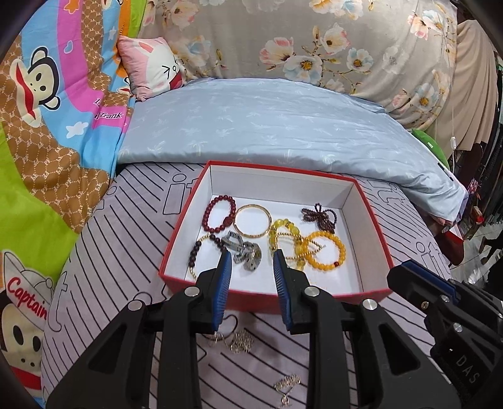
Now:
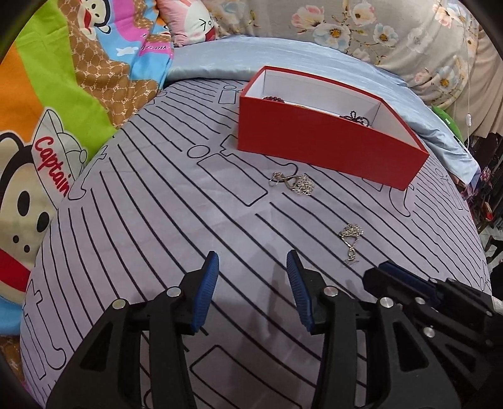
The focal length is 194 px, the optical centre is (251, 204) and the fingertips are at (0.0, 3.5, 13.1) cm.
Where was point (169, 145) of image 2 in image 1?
[116, 287]
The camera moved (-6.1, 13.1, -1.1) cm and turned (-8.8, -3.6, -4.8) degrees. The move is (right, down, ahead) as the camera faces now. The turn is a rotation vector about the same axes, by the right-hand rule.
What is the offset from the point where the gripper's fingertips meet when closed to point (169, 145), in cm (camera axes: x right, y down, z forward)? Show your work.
Same point in image 1: (116, 287)
Lens distortion: too large to triangulate
Depth ≈ 21.1 cm
Right of the camera ≈ -9.9 cm
Down from the camera ≈ -7.1 cm
Offset = (right, down, depth) − fingertips = (-9.9, -7.1, 21.1) − (0.0, 3.5, 13.1) = (-9.9, -10.6, 8.0) cm
Between the fingers? no
